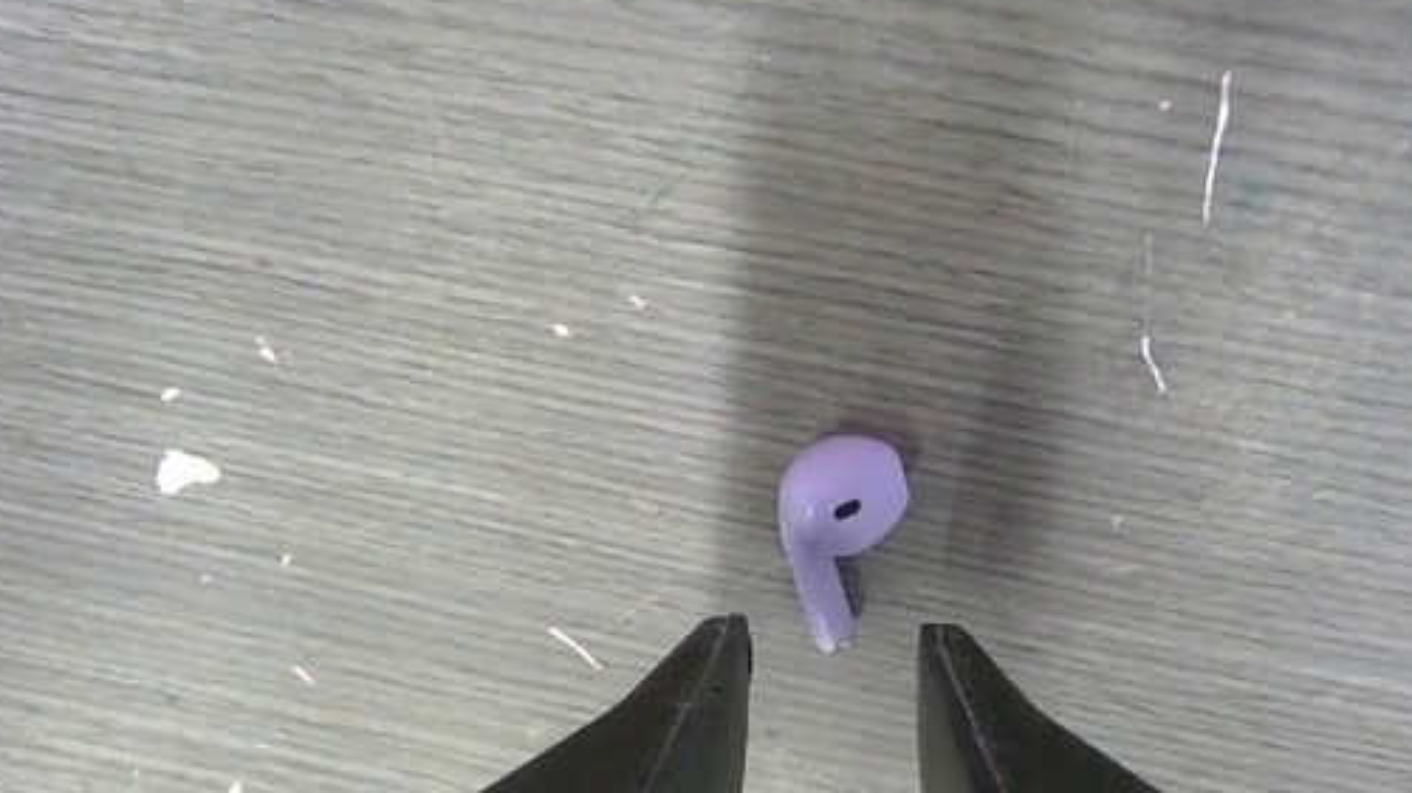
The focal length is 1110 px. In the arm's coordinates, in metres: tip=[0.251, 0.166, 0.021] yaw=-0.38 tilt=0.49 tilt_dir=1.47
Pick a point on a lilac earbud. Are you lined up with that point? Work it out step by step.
Lilac earbud: pixel (845, 492)
Spot straight below the gripper: (837, 623)
Error right in the image ≈ 0.002 m
Error up in the image ≈ 0.020 m
Image right, in the arm's axes = (cos(yaw), sin(yaw)) = (cos(-0.38), sin(-0.38)) = (0.929, -0.371)
Image up, in the arm's axes = (-sin(yaw), cos(yaw)) = (0.371, 0.929)
Move = error right × image right + error up × image up = 0.002 × (0.929, -0.371) + 0.020 × (0.371, 0.929) = (0.009, 0.018) m
Goal = tip + move = (0.251, 0.166) + (0.009, 0.018) = (0.260, 0.184) m
Distance to move = √(0.009² + 0.018²) = 0.02012 m
Lined up (within 0.02 m)? 0.02012 ≥ 0.02, so no
